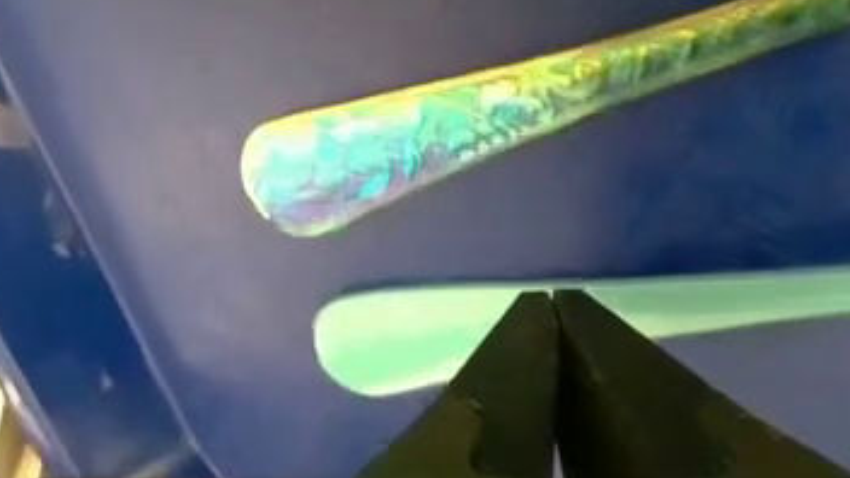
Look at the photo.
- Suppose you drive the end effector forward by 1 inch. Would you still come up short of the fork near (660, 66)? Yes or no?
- no
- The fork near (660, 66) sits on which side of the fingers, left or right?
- For the fork near (660, 66), it's right.
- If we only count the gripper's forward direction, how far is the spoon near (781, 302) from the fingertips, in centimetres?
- That'd be 0.5 centimetres.
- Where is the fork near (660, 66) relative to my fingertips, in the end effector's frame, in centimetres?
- Shift 1.5 centimetres to the right, 3.4 centimetres up and 1.0 centimetres forward.
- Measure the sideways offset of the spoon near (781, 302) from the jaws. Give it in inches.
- Estimate: 1.4 inches to the right.
